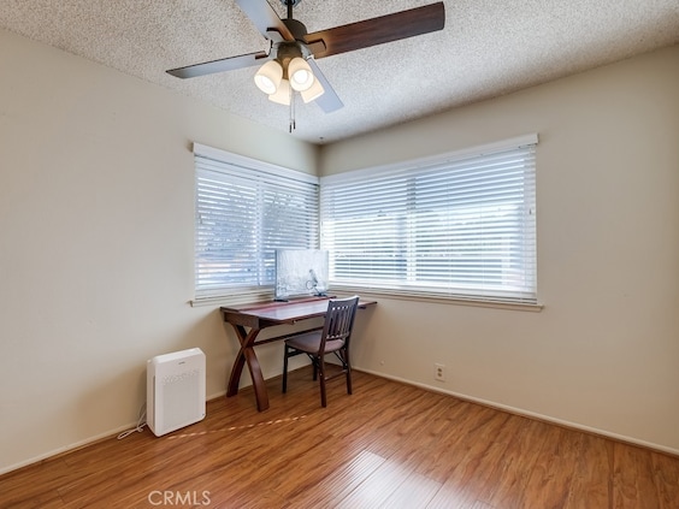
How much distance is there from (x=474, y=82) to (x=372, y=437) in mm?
2637

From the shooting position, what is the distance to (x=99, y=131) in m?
2.27

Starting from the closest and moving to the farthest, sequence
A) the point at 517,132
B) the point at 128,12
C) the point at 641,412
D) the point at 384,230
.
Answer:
1. the point at 128,12
2. the point at 641,412
3. the point at 517,132
4. the point at 384,230

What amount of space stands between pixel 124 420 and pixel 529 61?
145 inches

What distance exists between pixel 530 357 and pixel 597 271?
779 mm

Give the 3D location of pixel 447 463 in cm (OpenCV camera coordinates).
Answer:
(64, 124, 207)

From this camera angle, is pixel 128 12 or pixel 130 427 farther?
pixel 130 427

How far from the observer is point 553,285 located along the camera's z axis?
2.57 metres

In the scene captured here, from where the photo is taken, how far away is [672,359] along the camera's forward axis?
2.19 m

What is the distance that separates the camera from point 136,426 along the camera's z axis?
2.41 metres

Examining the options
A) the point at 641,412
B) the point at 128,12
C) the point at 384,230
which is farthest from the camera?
the point at 384,230

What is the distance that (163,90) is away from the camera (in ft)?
8.52

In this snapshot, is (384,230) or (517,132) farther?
(384,230)

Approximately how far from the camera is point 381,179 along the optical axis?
11.6ft

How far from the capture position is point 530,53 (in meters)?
2.23

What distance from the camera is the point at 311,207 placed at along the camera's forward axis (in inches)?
156

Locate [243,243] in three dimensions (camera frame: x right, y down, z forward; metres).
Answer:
(-0.91, -0.10, 3.23)

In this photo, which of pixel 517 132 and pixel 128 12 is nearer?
pixel 128 12

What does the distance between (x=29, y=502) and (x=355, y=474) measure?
1664mm

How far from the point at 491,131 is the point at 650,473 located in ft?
7.98

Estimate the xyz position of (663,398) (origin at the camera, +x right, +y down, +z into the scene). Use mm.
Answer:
(2008, 895, 2212)

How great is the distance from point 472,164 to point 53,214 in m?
3.05

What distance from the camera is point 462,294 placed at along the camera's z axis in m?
2.99
